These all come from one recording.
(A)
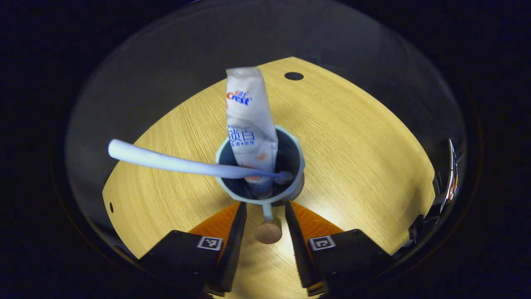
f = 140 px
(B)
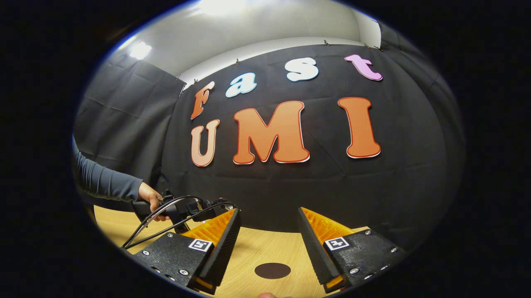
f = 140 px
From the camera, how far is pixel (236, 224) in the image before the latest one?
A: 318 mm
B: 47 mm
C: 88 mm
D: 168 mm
C
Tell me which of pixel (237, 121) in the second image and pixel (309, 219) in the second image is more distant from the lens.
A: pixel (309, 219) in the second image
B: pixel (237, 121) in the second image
B
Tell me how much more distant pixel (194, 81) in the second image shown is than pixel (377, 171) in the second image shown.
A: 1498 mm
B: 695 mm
B
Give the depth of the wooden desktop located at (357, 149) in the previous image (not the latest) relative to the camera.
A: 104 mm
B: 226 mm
B
